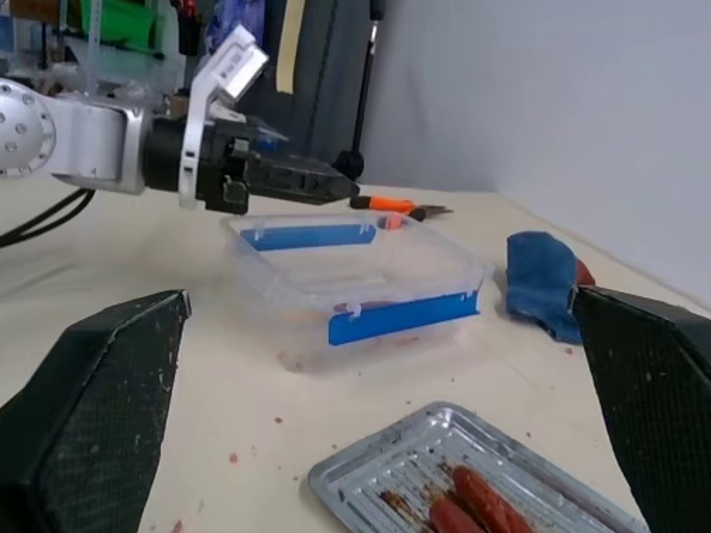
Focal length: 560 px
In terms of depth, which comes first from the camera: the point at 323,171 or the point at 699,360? point at 699,360
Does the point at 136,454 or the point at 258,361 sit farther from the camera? point at 258,361
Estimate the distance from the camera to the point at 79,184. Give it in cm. 36.2
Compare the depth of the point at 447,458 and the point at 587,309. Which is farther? point at 447,458
